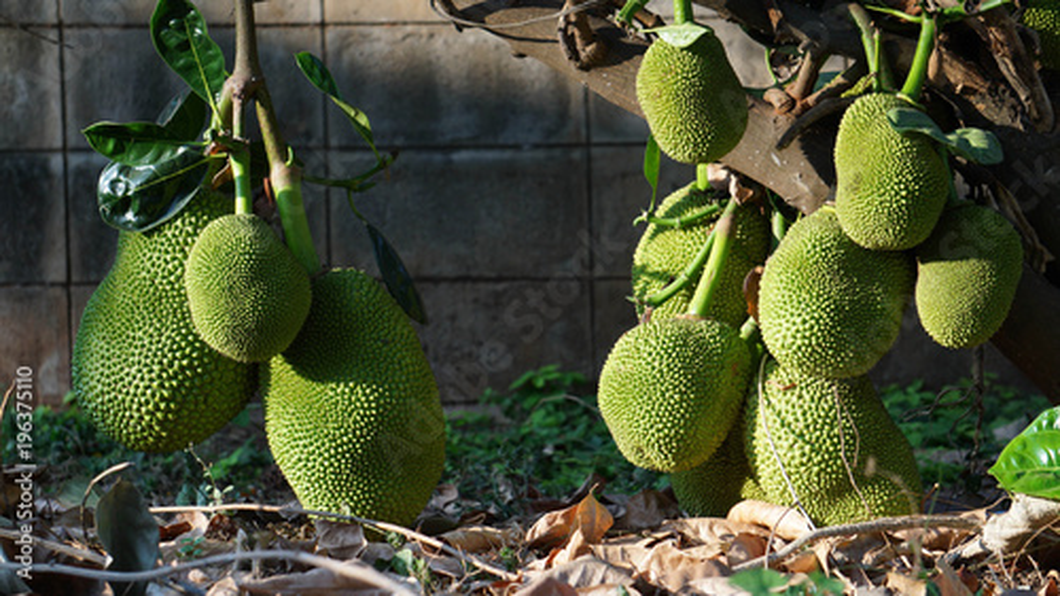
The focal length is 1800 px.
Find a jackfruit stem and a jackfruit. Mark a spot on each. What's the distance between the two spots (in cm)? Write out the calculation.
Jackfruit stem: pixel (715, 261), depth ≈ 233.7 cm
Jackfruit: pixel (155, 344), depth ≈ 229.5 cm
Offset across the image ≈ 72.7 cm
Depth offset = 233.7 − 229.5 = 4.2 cm
Total distance = √(offset across the image² + depth offset²) = √(72.7² + 4.2²) = 72.8 cm
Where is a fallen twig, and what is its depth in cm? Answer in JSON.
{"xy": [359, 520], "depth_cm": 224.4}
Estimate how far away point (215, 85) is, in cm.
240.6
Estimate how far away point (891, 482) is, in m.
2.221
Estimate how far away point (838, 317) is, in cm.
211.5
